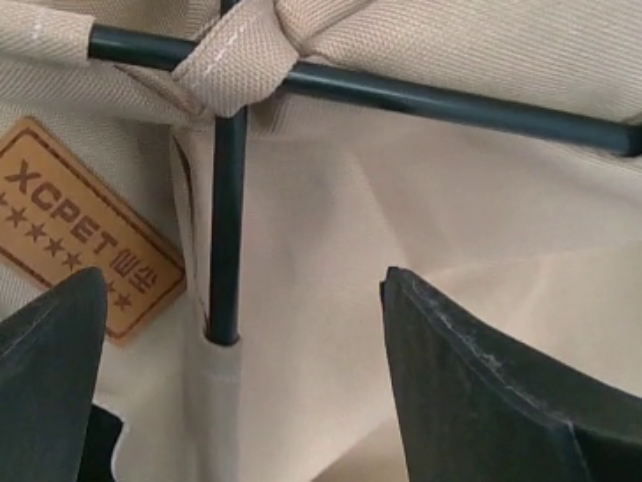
> depth from camera for the spot at pixel <441, 343>
10.9 centimetres
> what's the real distance the spot at pixel <30, 426> to the spot at pixel <404, 69>
8.4 centimetres
> i need the depth for the spot at pixel <604, 165>
14.7 centimetres
> What's the as-the-crow-flies distance from the spot at pixel <441, 343> to the spot at pixel <641, 34>?
6.7 centimetres
> Judge whether the spot at pixel <129, 219> lies more than 7 centimetres away from the camera. Return a boolean.
true
> the depth at the spot at pixel <641, 34>?
12.6 centimetres
> Do you think the spot at pixel <404, 69> or the spot at pixel <443, 203> is closer to the camera?
the spot at pixel <404, 69>
> How far away does the spot at pixel <30, 426> sit from the point where this was shot?
9.7 centimetres
